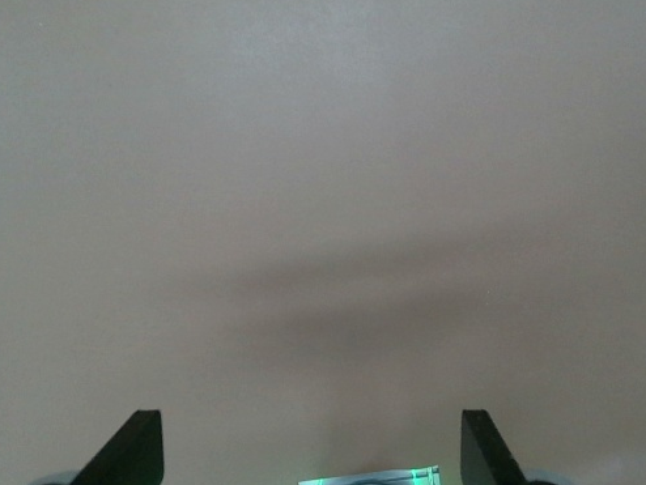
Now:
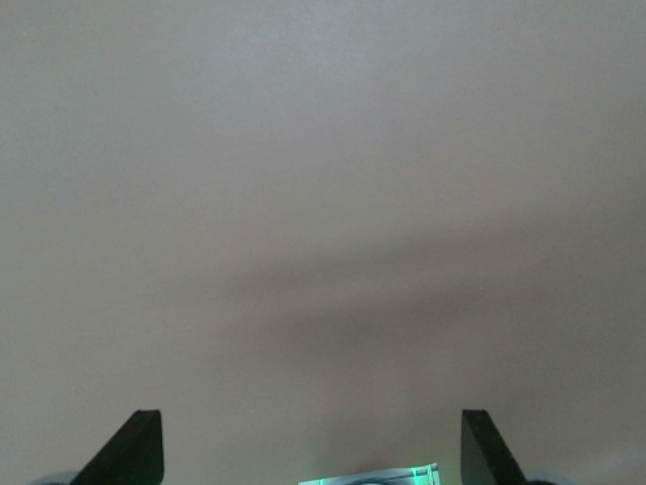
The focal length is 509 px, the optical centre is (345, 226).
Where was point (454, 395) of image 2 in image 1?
[456, 397]
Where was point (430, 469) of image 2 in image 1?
[431, 472]
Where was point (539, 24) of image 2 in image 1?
[553, 32]
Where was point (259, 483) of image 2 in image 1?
[259, 482]
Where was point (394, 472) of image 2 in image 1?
[394, 473]
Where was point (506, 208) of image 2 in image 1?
[515, 213]
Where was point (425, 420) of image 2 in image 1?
[427, 422]
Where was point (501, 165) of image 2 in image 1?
[511, 170]
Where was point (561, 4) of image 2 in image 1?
[575, 13]
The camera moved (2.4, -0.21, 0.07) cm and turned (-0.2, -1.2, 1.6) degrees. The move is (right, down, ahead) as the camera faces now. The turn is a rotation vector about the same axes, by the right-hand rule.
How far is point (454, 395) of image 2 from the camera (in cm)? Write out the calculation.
Match in image 1: (456, 397)
Lens distortion: small
With the camera's turn undone = (456, 397) rotated by (0.2, 1.2, -1.6) degrees = (472, 393)
Shift in x = 472 − 454 = 18 px
Pixels from centre = 472 − 345 = 127 px
Depth = (focal length × move right − pixels from centre × move ahead) ÷ shift = (509 × 2.4 − 127 × 0.07) ÷ 18 = (1221.6 − 8.89) ÷ 18 = 1212.71 ÷ 18 = 67.4 cm
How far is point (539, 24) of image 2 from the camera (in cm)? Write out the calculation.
Match in image 1: (553, 32)
Lens distortion: small
With the camera's turn undone = (553, 32) rotated by (0.2, 1.2, -1.6) degrees = (560, 22)
Shift in x = 560 − 539 = 21 px
Pixels from centre = 560 − 345 = 215 px
Depth = (focal length × move right − pixels from centre × move ahead) ÷ shift = (509 × 2.4 − 215 × 0.07) ÷ 21 = (1221.6 − 15.05) ÷ 21 = 1206.55 ÷ 21 = 57.5 cm
